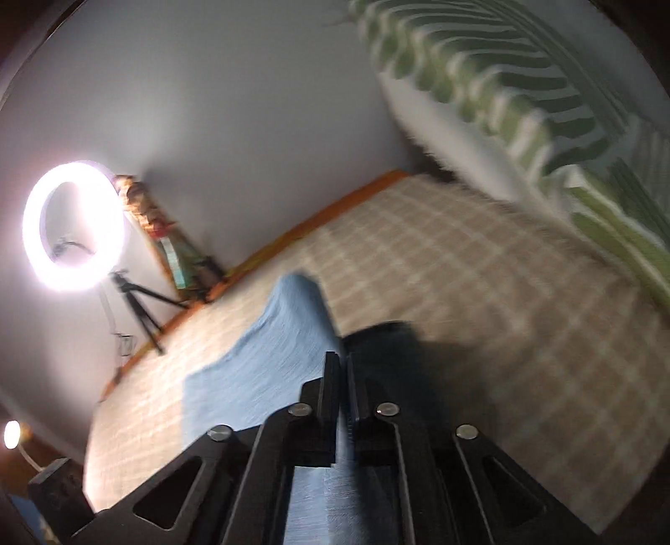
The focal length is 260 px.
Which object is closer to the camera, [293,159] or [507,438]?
[507,438]

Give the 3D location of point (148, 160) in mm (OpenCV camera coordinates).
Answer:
(-358, -242, 358)

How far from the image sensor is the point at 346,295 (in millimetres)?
317

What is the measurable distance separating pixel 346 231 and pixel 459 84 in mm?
321

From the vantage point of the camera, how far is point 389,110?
1.488 feet

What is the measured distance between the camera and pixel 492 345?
0.617ft

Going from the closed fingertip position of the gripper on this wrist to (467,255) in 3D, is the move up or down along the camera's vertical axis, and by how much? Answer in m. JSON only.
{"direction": "up", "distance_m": 0.072}

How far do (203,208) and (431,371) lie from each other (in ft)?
1.619

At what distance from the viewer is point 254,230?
528 millimetres

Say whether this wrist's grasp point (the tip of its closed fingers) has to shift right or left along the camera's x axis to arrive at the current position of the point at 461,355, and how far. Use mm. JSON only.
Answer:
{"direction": "right", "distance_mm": 108}

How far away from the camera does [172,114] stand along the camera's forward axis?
333 millimetres

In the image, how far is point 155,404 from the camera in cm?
36.5

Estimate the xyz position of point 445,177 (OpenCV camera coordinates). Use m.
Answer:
(0.200, -0.197, 0.407)

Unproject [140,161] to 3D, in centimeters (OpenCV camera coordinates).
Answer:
(-37.4, -24.2, 34.9)

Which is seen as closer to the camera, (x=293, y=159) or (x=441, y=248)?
(x=441, y=248)

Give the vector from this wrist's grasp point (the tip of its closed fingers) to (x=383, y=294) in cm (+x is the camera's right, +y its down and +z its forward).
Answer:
(5.4, -2.8, 16.0)

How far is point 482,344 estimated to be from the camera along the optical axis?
19.4 cm

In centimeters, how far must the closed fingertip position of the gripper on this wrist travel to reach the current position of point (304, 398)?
4.7

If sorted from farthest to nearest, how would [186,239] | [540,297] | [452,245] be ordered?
[186,239], [452,245], [540,297]

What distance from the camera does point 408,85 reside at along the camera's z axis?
348 millimetres

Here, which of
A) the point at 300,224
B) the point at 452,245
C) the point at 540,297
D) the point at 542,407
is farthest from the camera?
the point at 300,224

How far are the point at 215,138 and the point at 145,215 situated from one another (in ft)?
0.634

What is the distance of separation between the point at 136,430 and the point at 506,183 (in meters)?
0.787

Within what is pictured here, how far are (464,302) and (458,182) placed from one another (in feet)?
0.848

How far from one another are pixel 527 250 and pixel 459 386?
17.5 centimetres

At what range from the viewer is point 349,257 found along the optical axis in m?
0.368

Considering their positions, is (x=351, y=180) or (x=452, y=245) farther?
(x=351, y=180)
